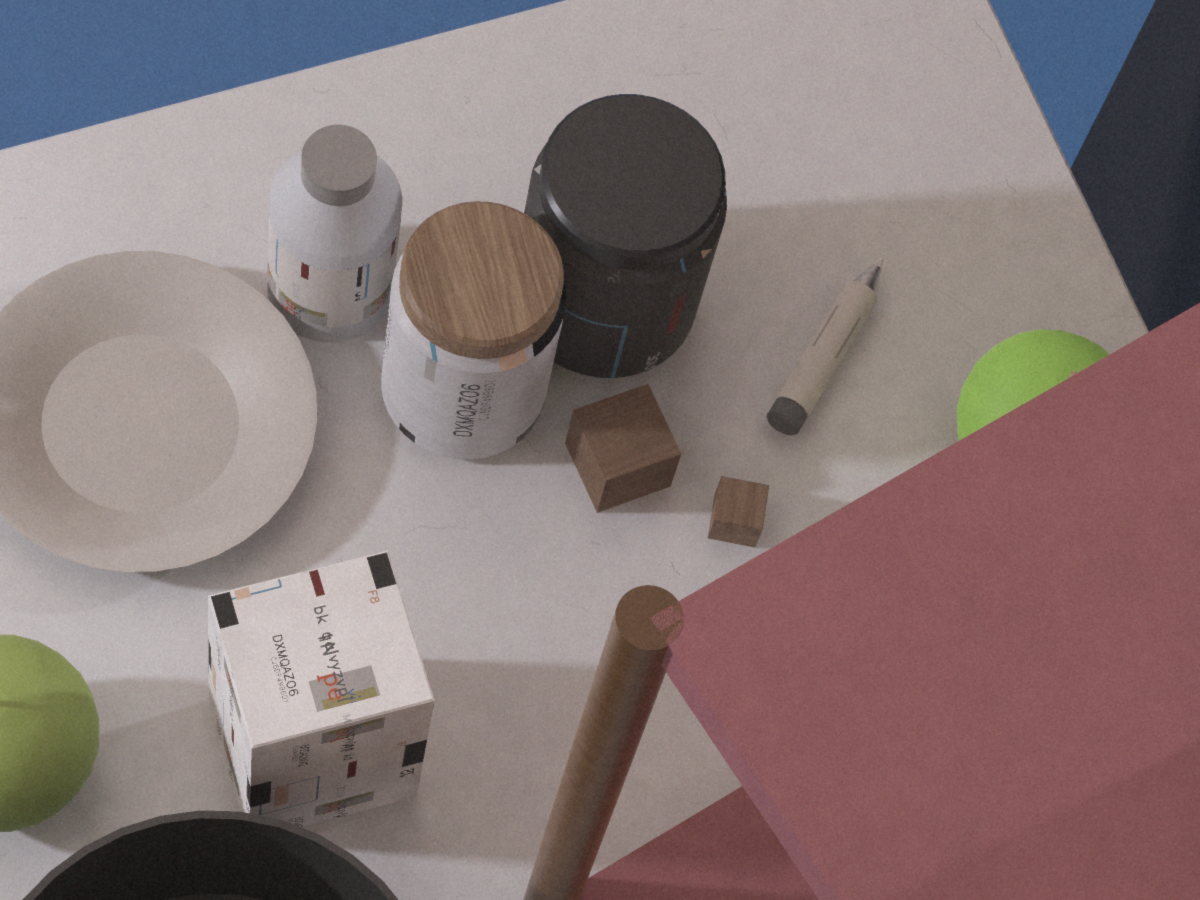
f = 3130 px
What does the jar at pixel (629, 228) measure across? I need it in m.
Approximately 0.07m.
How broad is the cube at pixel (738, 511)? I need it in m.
Approximately 0.02m.
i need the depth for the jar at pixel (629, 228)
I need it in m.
Approximately 1.24m.
